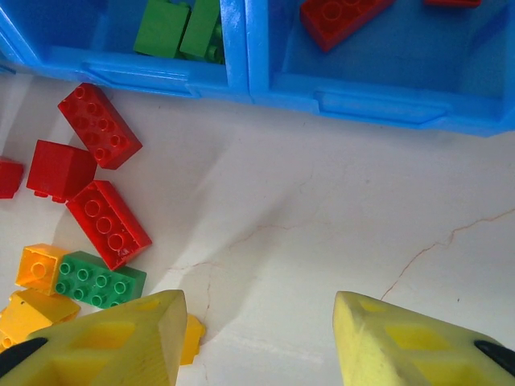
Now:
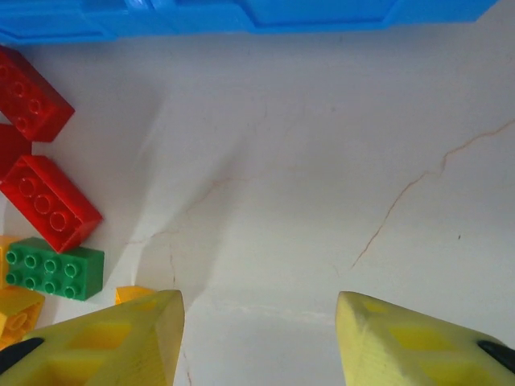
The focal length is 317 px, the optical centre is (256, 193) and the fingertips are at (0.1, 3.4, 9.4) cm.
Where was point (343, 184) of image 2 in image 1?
[367, 243]
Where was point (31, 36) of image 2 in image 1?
[125, 84]
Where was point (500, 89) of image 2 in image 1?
[500, 188]
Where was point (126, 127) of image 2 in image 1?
[187, 168]
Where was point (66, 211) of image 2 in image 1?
[125, 234]
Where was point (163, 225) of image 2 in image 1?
[206, 257]
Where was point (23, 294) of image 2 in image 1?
[66, 303]
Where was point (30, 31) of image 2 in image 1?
[127, 81]
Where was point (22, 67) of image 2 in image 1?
[106, 105]
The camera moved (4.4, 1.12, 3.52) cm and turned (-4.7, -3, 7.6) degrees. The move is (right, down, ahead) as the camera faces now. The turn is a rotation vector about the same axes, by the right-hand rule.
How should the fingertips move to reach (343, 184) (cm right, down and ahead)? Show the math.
In image 1: (367, 243)
Lens distortion: small
Corrected for the turn = (367, 243) rotated by (4.7, 3, -7.6) degrees = (389, 201)
Shift in x = 389 - 343 = 46 px
Pixels from centre = 389 - 256 = 133 px
Depth = (focal length * move right - pixels from centre * move ahead) / shift = (317 * 4.4 - 133 * 3.52) / 46 = (1394.8 - 468.16) / 46 = 926.64 / 46 = 20.1 cm
Right of the camera = (x - centre x) * depth / focal length = (343 - 256) * 20.1 / 317 = 5.5 cm
Down from the camera = (y - centre y) * depth / focal length = (184 - 193) * 20.1 / 317 = -0.6 cm
Offset = (right, down, depth) - fingertips = (5.5, -0.6, 20.1) - (0.1, 3.4, 9.4) = (5.4, -4.0, 10.7) cm
Between the fingers? no
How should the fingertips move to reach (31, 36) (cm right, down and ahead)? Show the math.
In image 1: (125, 84)
Lens distortion: small
Corrected for the turn = (125, 84) rotated by (4.7, 3, -7.6) degrees = (125, 74)
Shift in x = 125 - 31 = 94 px
Pixels from centre = 125 - 256 = -131 px
Depth = (focal length * move right - pixels from centre * move ahead) / shift = (317 * 4.4 - (-131) * 3.52) / 94 = (1394.8 - (-461.12)) / 94 = 1855.92 / 94 = 19.7 cm
Right of the camera = (x - centre x) * depth / focal length = (31 - 256) * 19.7 / 317 = -14.0 cm
Down from the camera = (y - centre y) * depth / focal length = (36 - 193) * 19.7 / 317 = -9.8 cm
Offset = (right, down, depth) - fingertips = (-14.0, -9.8, 19.7) - (0.1, 3.4, 9.4) = (-14.1, -13.2, 10.3) cm
Between the fingers? no
